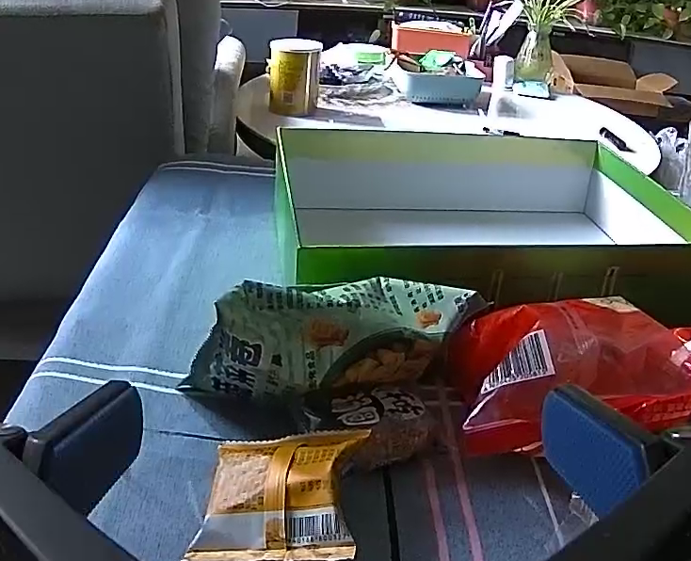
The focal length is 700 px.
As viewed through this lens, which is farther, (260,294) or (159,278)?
(159,278)

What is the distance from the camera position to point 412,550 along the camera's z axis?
0.26m

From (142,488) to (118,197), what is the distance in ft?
1.72

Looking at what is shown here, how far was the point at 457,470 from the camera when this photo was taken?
30.5 centimetres

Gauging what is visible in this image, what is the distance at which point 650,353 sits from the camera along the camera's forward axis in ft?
0.96

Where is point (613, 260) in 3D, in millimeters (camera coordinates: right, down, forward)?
(143, -9, 359)

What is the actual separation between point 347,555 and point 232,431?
102 millimetres

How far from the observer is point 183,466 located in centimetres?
29.2

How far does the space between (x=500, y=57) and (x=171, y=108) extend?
2.976 feet

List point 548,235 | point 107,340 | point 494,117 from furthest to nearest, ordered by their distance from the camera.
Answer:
1. point 494,117
2. point 548,235
3. point 107,340

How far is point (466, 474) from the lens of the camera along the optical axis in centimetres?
30.2

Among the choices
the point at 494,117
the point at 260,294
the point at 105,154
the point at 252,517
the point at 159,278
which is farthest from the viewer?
the point at 494,117

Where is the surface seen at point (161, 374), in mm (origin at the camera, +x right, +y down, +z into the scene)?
(-93, 48, 350)

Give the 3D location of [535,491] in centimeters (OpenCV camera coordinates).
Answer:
(8.3, 9.3, 29.3)

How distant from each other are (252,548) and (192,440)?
3.12 inches

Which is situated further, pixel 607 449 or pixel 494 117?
pixel 494 117

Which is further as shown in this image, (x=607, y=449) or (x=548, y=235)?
(x=548, y=235)

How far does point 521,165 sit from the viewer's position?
0.54m

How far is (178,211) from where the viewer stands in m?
0.52

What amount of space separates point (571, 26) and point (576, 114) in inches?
56.70

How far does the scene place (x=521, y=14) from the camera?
1.38m

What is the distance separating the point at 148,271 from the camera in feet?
1.44

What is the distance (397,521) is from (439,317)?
0.287 feet
